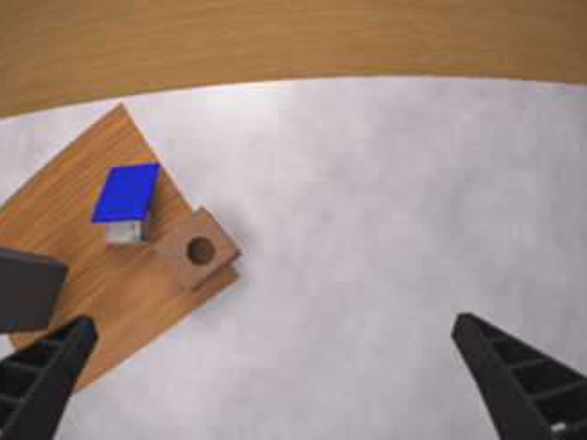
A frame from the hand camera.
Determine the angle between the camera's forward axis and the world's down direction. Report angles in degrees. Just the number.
10
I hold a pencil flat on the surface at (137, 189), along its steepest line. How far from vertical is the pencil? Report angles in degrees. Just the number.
60
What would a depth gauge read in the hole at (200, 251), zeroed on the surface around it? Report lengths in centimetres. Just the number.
2
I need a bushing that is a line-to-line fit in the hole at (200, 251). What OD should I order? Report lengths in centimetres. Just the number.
3
